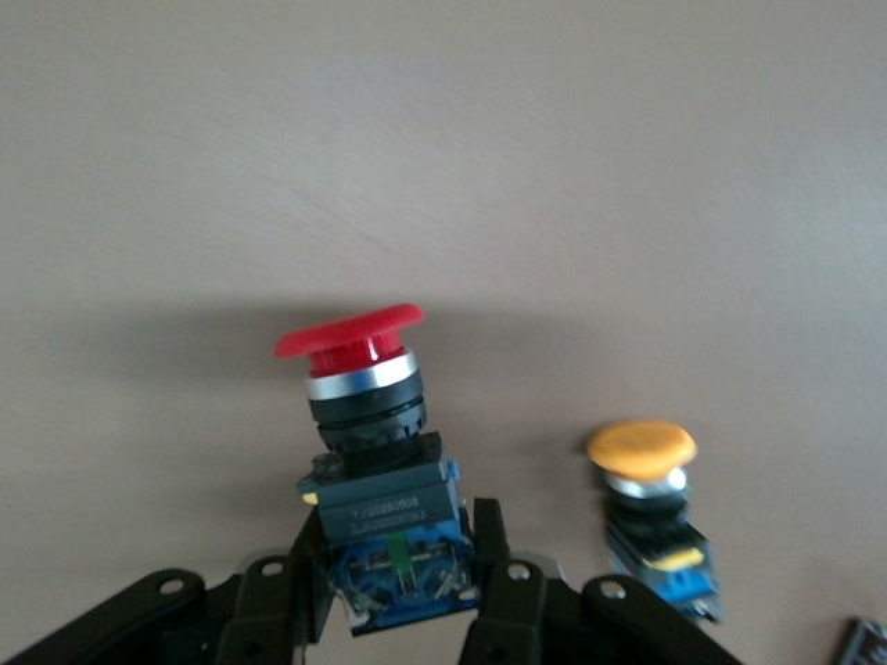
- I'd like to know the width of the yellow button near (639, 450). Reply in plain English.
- Somewhere near 4.0cm.
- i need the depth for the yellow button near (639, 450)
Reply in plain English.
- Approximately 20.4cm.
